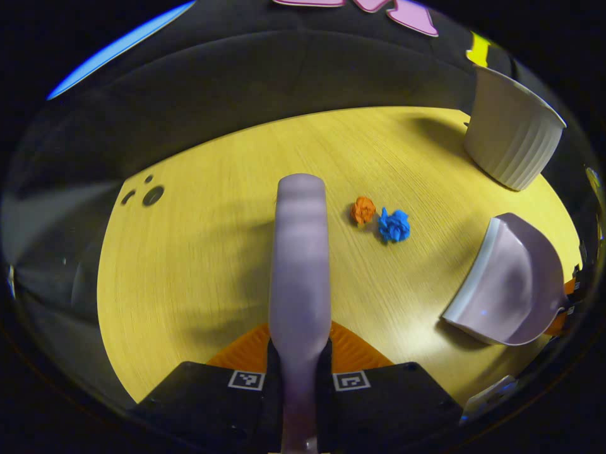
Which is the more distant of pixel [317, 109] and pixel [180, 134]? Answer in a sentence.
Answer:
Pixel [317, 109] lies farther out.
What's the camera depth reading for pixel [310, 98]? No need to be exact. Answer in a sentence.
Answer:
It's roughly 32 cm from the lens.
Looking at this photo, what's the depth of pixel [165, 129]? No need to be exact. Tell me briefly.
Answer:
Approximately 26 cm.
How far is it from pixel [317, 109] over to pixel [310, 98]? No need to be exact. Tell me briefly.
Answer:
4 cm
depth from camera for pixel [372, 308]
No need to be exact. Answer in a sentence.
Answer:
It's 16 cm away.
